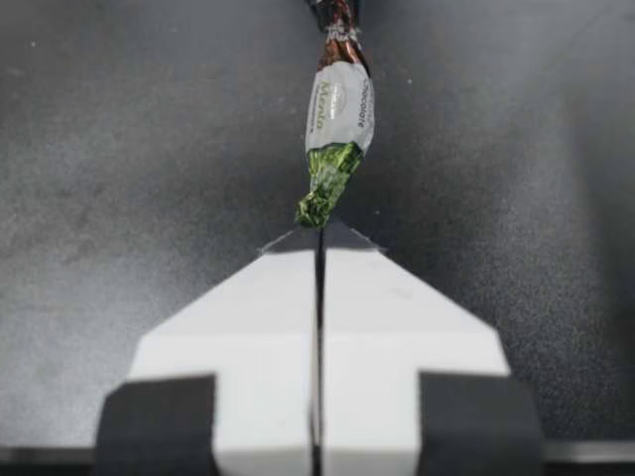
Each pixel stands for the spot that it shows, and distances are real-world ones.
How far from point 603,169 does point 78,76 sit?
1.239 feet

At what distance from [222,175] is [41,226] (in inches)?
5.07

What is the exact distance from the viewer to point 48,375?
0.384 metres

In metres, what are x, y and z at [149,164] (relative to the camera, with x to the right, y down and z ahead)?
(-0.115, -0.058, 0.439)

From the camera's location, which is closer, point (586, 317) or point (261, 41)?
point (586, 317)

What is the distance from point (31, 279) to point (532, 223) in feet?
1.054

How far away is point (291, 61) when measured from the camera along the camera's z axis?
1.504 ft

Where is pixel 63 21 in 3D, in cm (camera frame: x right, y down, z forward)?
(-20.0, -18.1, 50.2)

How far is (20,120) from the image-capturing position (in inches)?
18.46

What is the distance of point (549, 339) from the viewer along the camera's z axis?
35.5cm

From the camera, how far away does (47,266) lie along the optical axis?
1.365 feet

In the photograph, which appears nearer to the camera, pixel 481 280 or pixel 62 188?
pixel 481 280

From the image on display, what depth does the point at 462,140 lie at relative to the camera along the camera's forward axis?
41.4 cm

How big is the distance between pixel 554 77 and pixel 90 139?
32.5cm

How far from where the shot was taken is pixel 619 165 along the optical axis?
1.290ft

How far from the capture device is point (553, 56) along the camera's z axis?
431 mm
